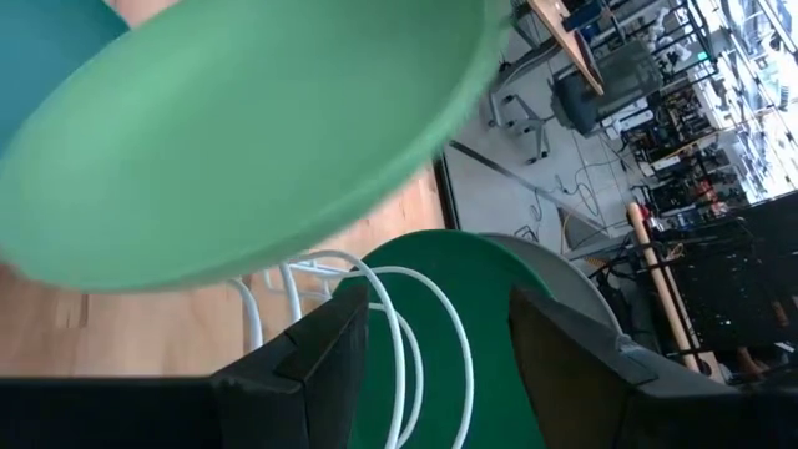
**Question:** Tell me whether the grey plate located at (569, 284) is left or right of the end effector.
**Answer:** right

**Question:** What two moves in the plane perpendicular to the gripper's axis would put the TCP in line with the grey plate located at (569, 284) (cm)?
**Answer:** 14.0 centimetres to the right / 12.0 centimetres down

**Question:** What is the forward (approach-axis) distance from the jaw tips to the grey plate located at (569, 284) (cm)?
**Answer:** 22.3 centimetres

